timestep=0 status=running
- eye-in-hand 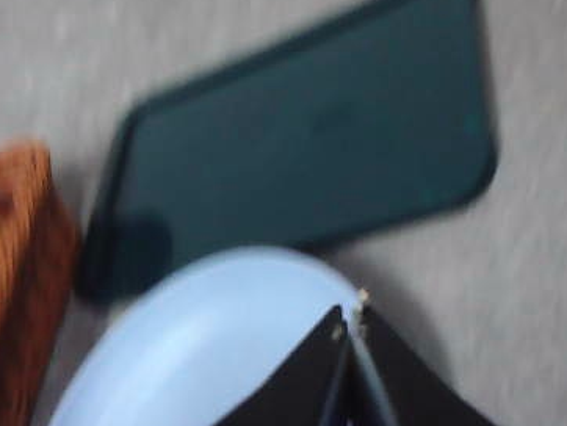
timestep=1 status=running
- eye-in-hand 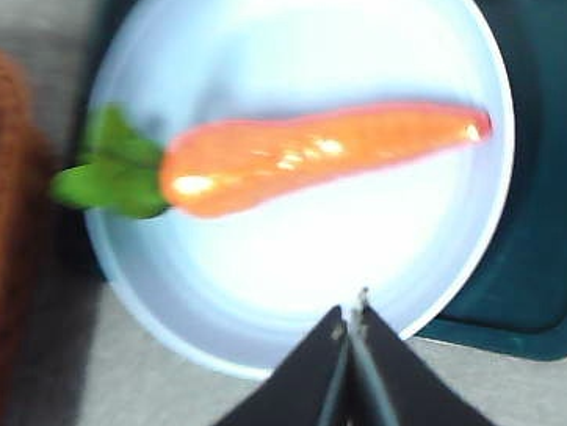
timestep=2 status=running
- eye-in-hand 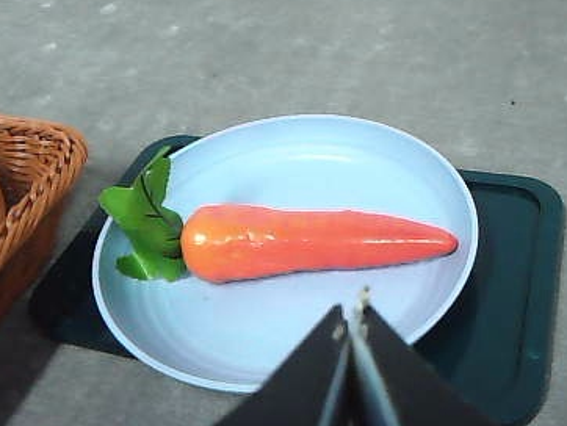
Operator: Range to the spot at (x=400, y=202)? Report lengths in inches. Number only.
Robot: 15.7
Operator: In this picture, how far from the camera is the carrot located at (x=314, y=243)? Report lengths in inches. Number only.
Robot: 14.1
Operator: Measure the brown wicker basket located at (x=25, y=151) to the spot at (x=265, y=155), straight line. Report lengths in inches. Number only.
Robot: 5.4
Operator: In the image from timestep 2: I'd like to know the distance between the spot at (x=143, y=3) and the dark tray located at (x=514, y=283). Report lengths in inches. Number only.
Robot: 17.8
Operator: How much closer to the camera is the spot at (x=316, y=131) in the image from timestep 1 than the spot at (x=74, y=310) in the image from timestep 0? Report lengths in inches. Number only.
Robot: 6.1
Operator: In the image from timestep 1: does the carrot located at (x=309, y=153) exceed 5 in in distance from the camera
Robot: Yes
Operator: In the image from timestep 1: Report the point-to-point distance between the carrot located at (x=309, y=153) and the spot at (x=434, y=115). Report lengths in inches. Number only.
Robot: 2.1
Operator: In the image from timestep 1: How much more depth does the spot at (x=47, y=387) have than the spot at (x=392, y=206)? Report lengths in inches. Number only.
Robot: 3.0
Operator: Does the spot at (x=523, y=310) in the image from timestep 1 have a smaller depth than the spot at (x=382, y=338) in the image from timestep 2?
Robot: No
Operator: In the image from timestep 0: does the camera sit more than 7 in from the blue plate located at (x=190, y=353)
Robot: Yes
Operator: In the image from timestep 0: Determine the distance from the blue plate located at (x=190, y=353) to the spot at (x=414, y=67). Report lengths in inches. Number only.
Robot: 7.2
